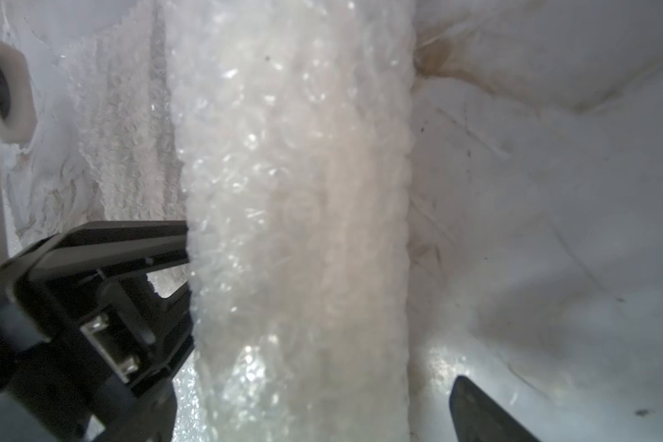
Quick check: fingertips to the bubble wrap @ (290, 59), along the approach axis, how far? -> approximately 23 millimeters
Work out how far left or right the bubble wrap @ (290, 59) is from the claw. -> left by 7 millimeters
